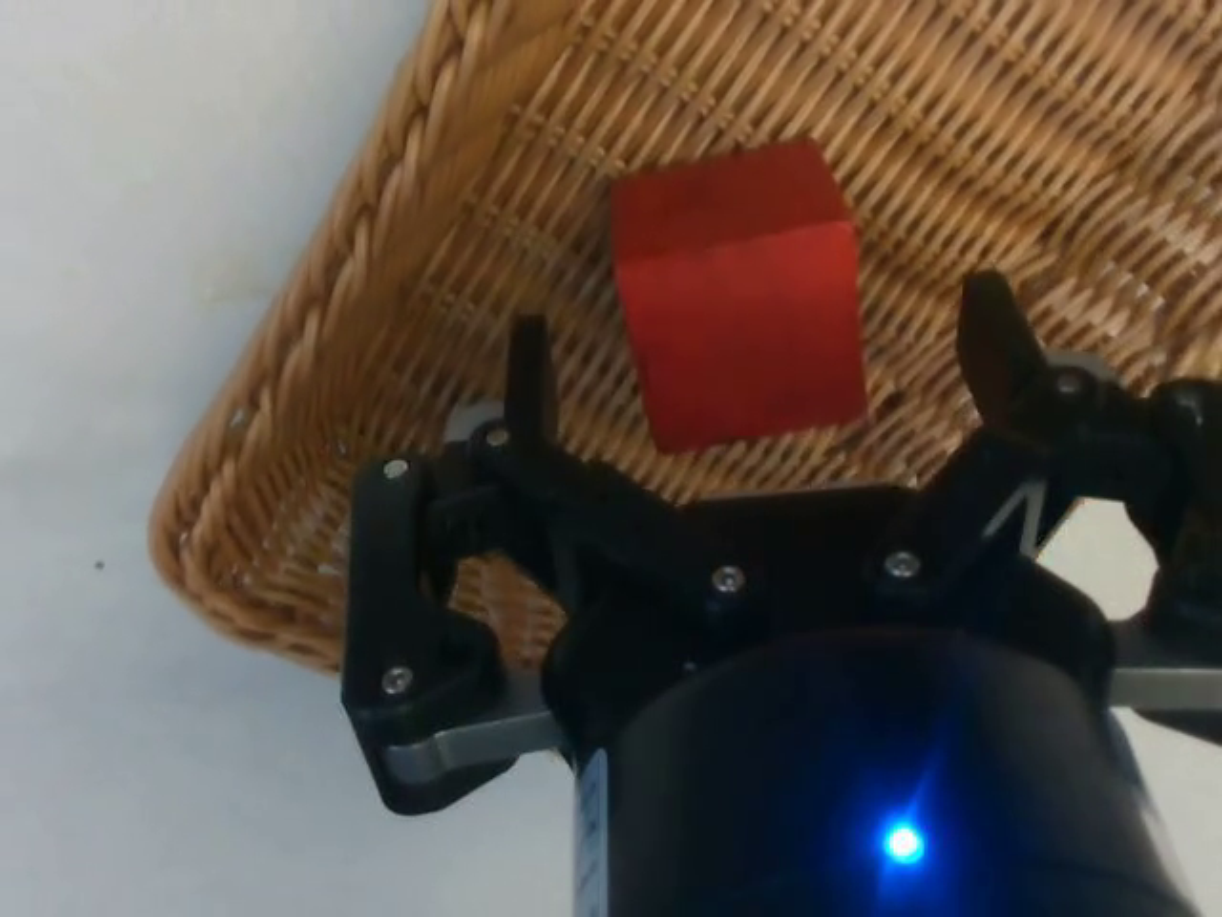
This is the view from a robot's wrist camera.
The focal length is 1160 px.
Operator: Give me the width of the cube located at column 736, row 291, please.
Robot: 4.8 cm
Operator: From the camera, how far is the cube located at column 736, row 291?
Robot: 23.8 cm
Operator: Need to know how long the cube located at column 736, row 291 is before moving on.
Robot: 6.7 cm
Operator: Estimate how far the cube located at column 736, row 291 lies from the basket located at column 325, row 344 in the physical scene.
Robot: 9.0 cm
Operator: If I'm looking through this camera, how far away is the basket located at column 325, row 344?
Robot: 25.5 cm
